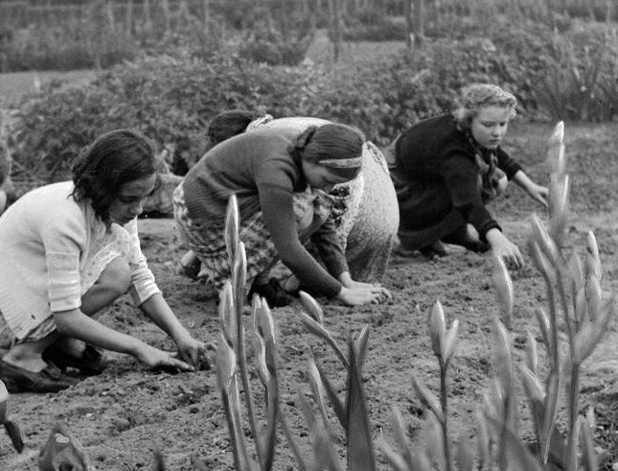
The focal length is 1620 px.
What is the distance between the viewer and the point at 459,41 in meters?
10.6

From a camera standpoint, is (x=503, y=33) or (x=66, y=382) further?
(x=503, y=33)

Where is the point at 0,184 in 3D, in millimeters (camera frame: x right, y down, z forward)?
(-1064, -177, 5543)

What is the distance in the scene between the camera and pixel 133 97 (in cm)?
826

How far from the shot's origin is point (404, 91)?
9.43 metres

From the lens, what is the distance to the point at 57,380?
465cm

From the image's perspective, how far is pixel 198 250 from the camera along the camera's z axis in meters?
5.49

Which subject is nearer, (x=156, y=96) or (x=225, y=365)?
(x=225, y=365)

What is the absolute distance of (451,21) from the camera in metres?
12.0

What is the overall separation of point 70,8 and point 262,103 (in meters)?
3.98

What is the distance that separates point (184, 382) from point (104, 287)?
45cm

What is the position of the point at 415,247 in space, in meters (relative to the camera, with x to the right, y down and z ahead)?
(0.41, 0.05, 6.38)

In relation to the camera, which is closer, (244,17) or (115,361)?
(115,361)

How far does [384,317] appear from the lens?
16.6 feet

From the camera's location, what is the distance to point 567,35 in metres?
11.2

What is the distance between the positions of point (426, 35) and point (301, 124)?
6.51m

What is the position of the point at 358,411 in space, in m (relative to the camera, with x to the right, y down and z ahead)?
(0.05, 0.19, 1.78)

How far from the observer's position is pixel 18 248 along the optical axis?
4607mm

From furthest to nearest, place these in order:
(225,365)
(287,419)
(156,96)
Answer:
(156,96) → (287,419) → (225,365)

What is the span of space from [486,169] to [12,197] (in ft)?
7.69

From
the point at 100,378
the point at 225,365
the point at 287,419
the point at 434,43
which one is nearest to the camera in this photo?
the point at 225,365

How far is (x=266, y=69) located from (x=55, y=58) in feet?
13.1

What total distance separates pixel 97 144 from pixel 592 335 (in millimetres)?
2913
